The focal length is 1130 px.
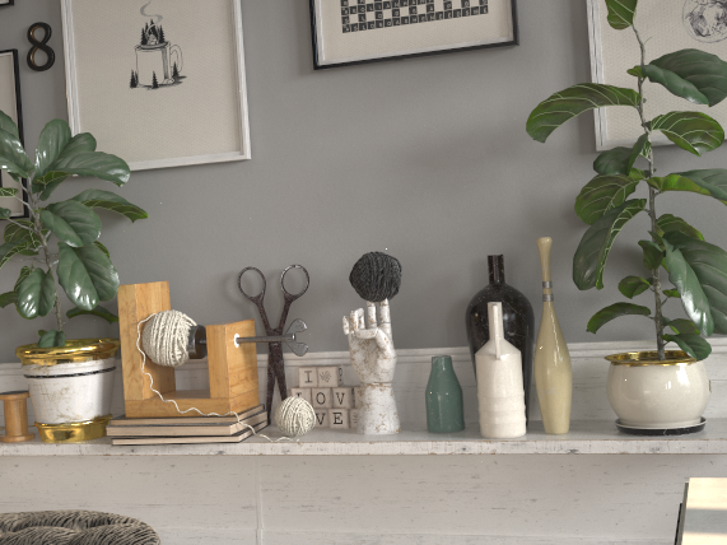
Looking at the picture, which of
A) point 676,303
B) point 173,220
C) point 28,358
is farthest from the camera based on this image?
point 173,220

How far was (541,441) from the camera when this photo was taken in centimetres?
274

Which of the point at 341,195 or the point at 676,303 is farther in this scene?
the point at 341,195

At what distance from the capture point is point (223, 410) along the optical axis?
304 centimetres

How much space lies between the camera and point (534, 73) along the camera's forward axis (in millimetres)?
3014

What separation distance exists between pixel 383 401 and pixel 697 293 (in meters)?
0.87

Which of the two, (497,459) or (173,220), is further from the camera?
(173,220)

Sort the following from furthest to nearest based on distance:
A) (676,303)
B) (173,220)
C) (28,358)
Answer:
(173,220) → (28,358) → (676,303)

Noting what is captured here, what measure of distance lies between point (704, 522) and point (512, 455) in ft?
5.39

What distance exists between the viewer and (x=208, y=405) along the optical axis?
3.05m

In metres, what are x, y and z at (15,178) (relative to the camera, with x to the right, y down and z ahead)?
(-0.95, -0.26, 3.04)

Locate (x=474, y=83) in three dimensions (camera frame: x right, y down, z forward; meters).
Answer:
(0.30, -0.51, 3.06)

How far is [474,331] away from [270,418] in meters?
0.71

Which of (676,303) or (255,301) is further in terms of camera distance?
(255,301)

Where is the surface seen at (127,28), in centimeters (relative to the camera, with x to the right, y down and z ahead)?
(-71, -73, 334)

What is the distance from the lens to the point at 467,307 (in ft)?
9.68

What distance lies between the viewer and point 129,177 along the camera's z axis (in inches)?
122

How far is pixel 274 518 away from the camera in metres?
3.29

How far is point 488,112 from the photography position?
3053 millimetres

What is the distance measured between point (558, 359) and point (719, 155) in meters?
0.67

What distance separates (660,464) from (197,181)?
1515 mm

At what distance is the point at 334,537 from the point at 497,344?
85 cm

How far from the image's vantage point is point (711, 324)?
2541mm
